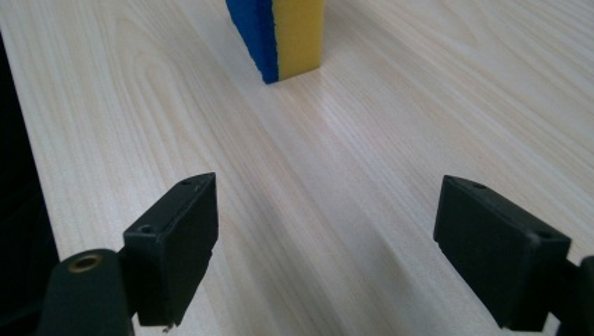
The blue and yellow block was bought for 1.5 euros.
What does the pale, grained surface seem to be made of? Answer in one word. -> Wood
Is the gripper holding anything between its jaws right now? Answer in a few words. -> No, it's empty
How far do you reckon point column 399, row 160 is from the sponge seen at column 280, row 38? Reply in plain English. -> Going straight from point column 399, row 160 to the sponge seen at column 280, row 38 covers 8.2 cm.
Depth reading at point column 509, row 318? Reply in plain English. -> The image puts point column 509, row 318 at a depth of 6.9 cm.
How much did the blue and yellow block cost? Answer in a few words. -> 1.5 euros
What distance is point column 477, row 109 from the camera at? Reply in plain English. -> From where the picture was taken, point column 477, row 109 is about 15.8 cm away.
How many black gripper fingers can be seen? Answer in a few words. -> Two fingers
If I'm looking through this camera, how far away is the sponge seen at column 280, row 38? Reply in plain English. -> The z-distance from the camera to the sponge seen at column 280, row 38 is 14.5 cm.
